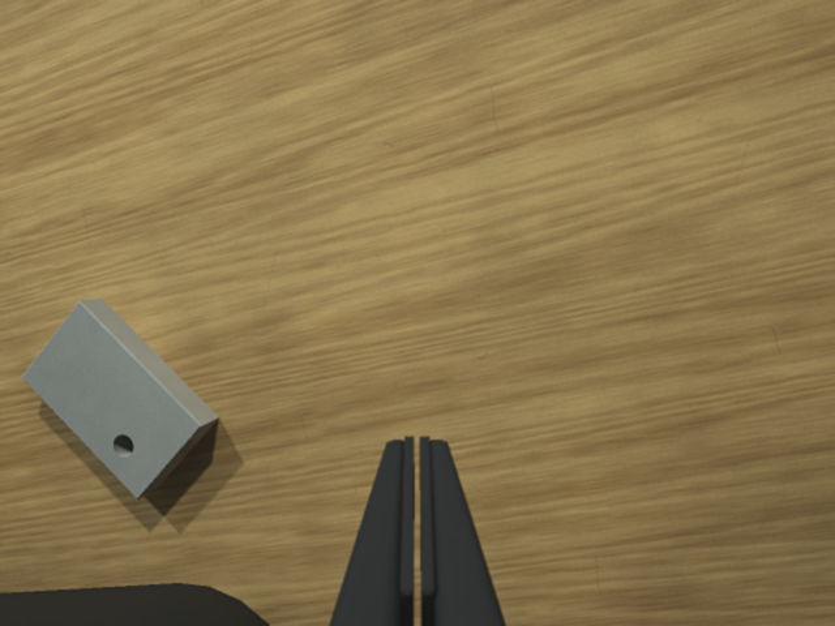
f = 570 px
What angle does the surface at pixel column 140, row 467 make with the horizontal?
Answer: 0 deg
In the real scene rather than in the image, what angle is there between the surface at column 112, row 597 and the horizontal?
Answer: 90 deg
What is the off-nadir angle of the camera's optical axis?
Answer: 12 deg
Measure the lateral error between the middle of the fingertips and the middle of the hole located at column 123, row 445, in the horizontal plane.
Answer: 12.8 centimeters
